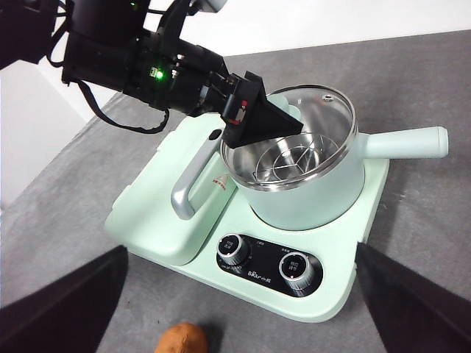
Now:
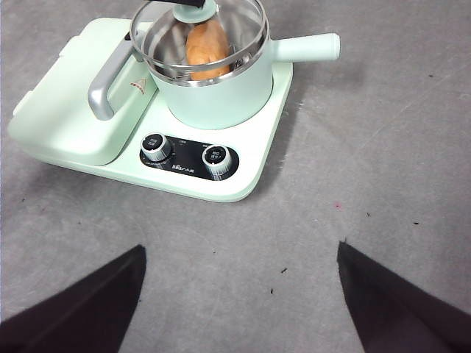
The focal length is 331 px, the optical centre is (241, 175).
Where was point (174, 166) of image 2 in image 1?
[249, 273]
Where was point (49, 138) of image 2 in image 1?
[134, 236]
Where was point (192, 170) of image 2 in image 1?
[269, 280]
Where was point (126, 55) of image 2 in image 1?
[209, 154]
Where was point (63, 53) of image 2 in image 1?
[160, 147]
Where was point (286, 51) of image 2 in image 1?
[378, 148]
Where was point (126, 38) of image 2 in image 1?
[210, 137]
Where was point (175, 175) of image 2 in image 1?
[250, 284]
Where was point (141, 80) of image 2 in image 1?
[223, 176]
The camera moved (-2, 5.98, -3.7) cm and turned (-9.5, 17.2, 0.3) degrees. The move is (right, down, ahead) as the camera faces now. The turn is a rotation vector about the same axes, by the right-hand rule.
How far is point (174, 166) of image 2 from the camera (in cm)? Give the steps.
Same point in image 1: (249, 273)
Lens distortion: small
With the camera's turn undone = (249, 273) rotated by (9.5, -17.2, -0.3) degrees = (149, 218)
Parallax in y = 218 − 166 = 52 px
Pixels from centre = 218 − 175 = 43 px
Depth = (focal length × move down − pixels from centre × move ahead) ÷ parallax = (331 × 5.98 − 43 × (-3.7)) ÷ 52 = (1979.38 − (-159.1)) ÷ 52 = 2138.48 ÷ 52 = 41.1 cm
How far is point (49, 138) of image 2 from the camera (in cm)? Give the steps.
Same point in image 1: (134, 236)
Lens distortion: small
With the camera's turn undone = (134, 236) rotated by (9.5, -17.2, -0.3) degrees = (12, 186)
Parallax in y = 186 − 138 = 48 px
Pixels from centre = 186 − 175 = 11 px
Depth = (focal length × move down − pixels from centre × move ahead) ÷ parallax = (331 × 5.98 − 11 × (-3.7)) ÷ 48 = (1979.38 − (-40.7)) ÷ 48 = 2020.08 ÷ 48 = 42.1 cm
